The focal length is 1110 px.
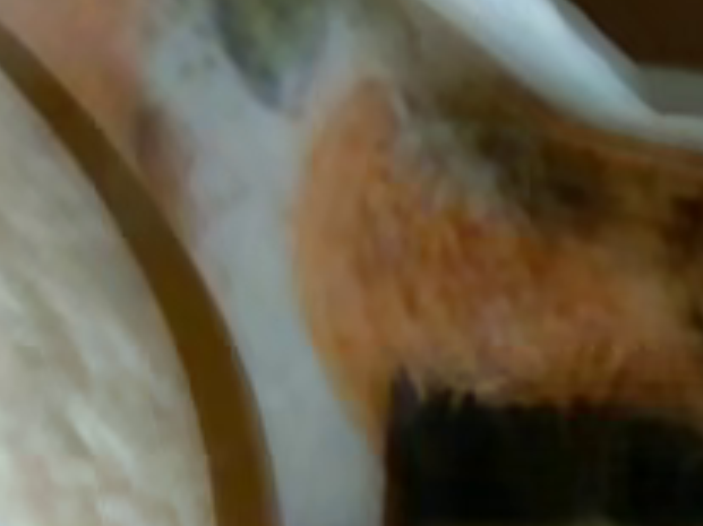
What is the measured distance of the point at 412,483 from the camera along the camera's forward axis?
2.97 inches

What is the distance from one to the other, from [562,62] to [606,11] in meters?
0.018

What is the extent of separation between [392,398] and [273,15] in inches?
1.13

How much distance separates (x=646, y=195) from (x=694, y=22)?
0.075ft

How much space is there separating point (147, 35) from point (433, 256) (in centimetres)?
2.9

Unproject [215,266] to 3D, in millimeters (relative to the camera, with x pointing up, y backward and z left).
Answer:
(0, -83, 10)

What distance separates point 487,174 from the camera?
0.239 feet

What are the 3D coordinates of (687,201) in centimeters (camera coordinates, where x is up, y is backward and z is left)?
(0.4, -6.8, -2.1)

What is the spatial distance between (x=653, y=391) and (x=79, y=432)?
49 mm

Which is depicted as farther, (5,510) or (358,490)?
(5,510)

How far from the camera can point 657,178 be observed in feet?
0.226

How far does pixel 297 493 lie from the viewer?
0.080 m

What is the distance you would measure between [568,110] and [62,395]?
49 millimetres

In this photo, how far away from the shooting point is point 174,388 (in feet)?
0.284

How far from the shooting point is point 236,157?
0.269 ft

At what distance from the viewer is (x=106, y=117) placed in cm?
8.9

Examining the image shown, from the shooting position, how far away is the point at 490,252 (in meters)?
0.072

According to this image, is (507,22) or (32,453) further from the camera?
(32,453)

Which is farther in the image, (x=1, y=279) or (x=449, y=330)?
(x=1, y=279)

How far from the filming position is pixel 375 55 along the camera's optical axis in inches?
3.06

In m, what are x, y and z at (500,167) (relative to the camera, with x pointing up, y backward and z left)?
(0.006, -0.072, -0.010)
